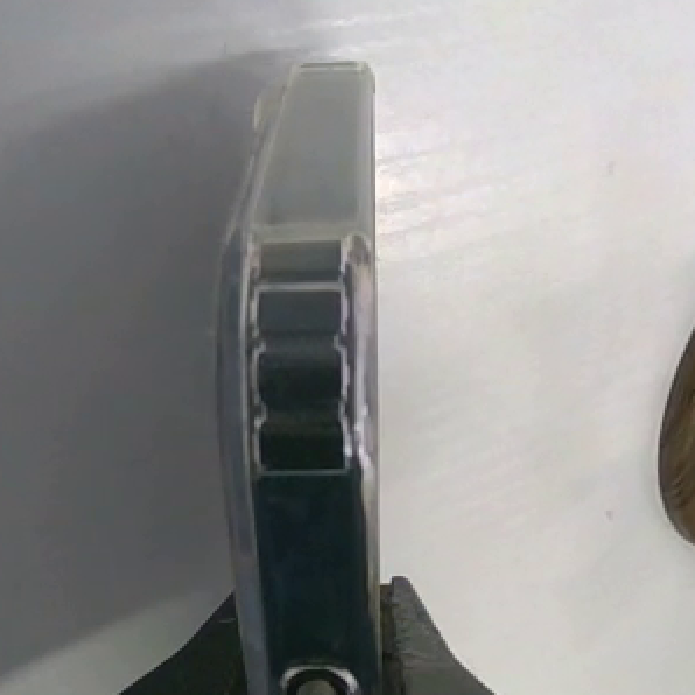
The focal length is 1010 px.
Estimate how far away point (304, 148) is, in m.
0.09
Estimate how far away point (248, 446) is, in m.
0.07
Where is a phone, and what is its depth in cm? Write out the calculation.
Pixel: (297, 276)
Edge pixels: (232, 548), (376, 545)
Size in the image = sqrt((376 - 232)^2 + (548 - 545)^2) = 144 px
Actual size: about 1.1 cm
Distance from the camera = focal length * actual size / size in the image = 1010 * 1.1 / 144 = 7.7 cm
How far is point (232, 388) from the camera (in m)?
0.07
